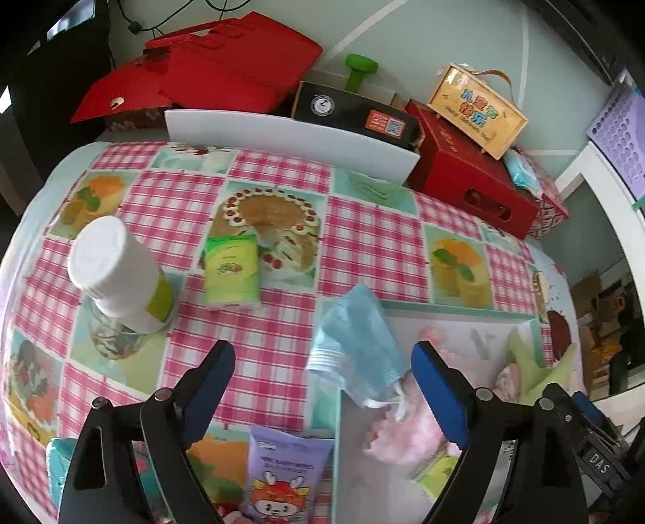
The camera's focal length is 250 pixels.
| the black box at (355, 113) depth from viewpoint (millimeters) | 290 |
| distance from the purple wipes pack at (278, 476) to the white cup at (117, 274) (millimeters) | 176 |
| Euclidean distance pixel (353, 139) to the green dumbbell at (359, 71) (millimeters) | 272 |
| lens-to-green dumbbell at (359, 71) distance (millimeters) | 399 |
